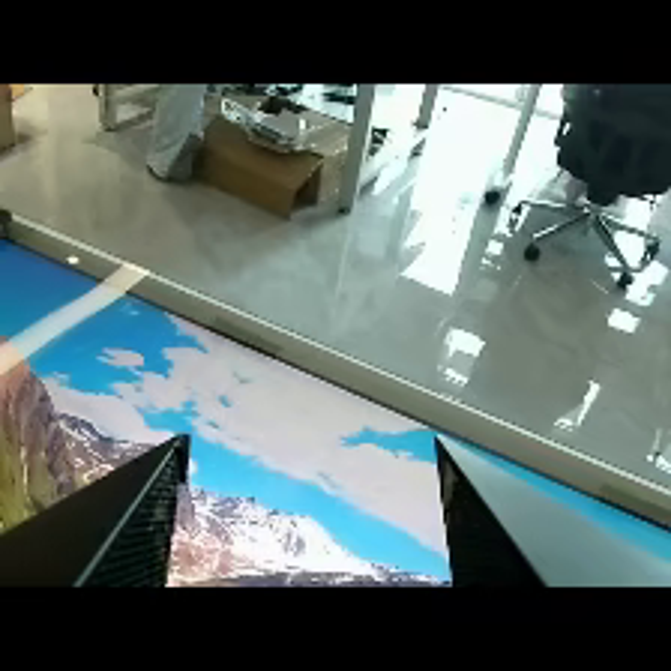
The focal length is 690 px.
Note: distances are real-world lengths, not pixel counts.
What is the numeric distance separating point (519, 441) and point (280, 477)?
39.1 centimetres

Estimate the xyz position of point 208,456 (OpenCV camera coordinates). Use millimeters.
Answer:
(-129, 130, 1055)

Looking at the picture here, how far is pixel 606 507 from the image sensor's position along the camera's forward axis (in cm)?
103.9

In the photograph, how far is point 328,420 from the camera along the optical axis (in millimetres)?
1151

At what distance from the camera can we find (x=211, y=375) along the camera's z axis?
3.931 feet

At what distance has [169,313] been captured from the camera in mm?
1322

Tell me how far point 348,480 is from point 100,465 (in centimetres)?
37.2

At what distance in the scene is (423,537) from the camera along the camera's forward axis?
3.267 ft

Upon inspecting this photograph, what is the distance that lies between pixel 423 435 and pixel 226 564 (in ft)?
1.371

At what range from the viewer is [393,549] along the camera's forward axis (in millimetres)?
976

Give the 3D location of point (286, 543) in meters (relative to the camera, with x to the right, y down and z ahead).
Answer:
(-0.008, 0.238, 0.954)

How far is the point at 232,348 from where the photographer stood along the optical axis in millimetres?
1262

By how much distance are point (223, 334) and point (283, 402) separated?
0.674 feet

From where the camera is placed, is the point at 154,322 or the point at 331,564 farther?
the point at 154,322

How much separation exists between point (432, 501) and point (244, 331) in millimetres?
469

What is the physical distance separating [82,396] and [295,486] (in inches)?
14.95

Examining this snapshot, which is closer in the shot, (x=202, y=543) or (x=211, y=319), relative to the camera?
(x=202, y=543)

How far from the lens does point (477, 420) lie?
1127 mm

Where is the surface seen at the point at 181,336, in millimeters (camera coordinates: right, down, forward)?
(-205, -65, 1270)

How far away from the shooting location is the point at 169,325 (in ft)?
4.240

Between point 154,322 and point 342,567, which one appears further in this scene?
point 154,322
